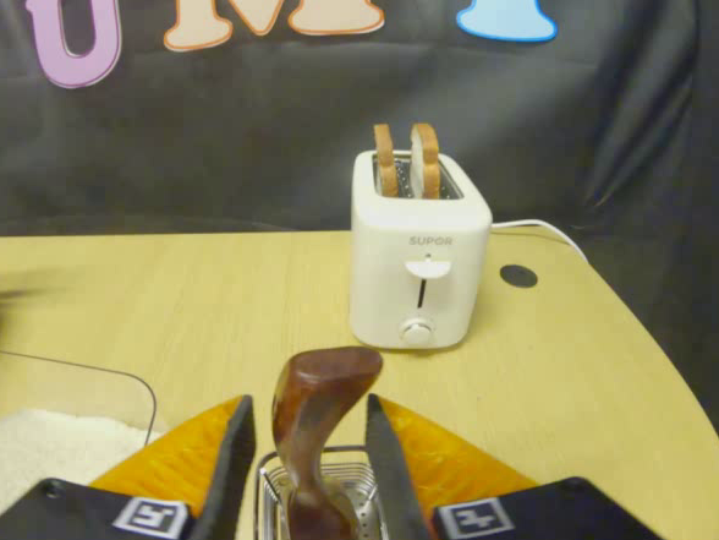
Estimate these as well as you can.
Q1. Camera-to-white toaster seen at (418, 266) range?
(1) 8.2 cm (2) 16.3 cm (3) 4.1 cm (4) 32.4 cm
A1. 4

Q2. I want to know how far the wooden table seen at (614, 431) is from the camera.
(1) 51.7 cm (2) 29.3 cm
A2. 2

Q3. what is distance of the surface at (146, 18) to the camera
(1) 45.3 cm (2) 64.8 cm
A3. 1

